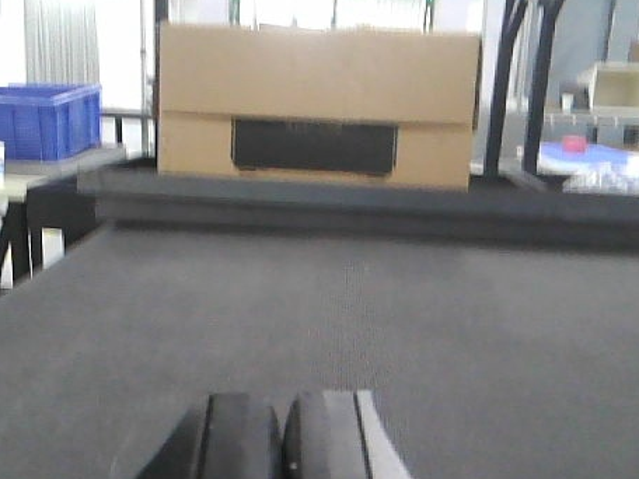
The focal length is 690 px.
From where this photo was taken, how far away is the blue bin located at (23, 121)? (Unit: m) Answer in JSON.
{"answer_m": 1.578}
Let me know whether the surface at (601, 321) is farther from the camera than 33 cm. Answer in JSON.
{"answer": true}
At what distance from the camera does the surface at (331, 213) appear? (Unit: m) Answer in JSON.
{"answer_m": 1.027}
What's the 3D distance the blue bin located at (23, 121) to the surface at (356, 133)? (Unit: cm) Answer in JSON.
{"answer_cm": 93.7}
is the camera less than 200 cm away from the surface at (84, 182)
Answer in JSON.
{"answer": true}
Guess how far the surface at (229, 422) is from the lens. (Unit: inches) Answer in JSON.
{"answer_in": 4.0}
